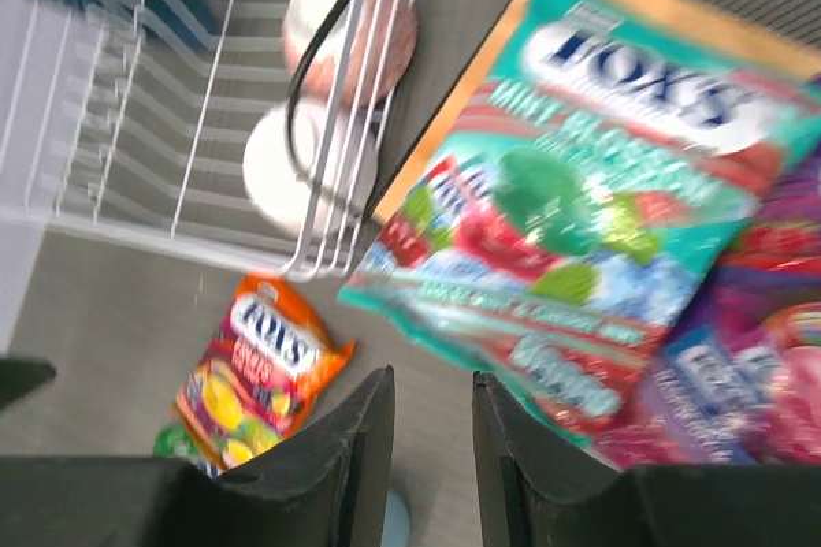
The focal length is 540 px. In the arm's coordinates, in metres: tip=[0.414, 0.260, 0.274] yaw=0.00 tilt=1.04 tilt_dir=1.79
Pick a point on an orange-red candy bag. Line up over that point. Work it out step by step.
Orange-red candy bag: pixel (268, 360)
Where the gripper would land: (488, 382)
Gap right in the picture ≈ -0.223 m
Gap up in the picture ≈ 0.018 m
Picture right, in the arm's axes = (cos(yaw), sin(yaw)) = (cos(0.00), sin(0.00)) = (1.000, 0.000)
Picture up, in the arm's axes = (-sin(yaw), cos(yaw)) = (0.000, 1.000)
Move = gap right × picture right + gap up × picture up = -0.223 × (1.000, 0.000) + 0.018 × (0.000, 1.000) = (-0.223, 0.018) m
New position = tip + move = (0.414, 0.260) + (-0.223, 0.018) = (0.191, 0.278) m
Length of the move = √((-0.223)² + 0.018²) = 0.224 m
Already lined up (within 0.02 m)? 0.224 ≥ 0.02, so no
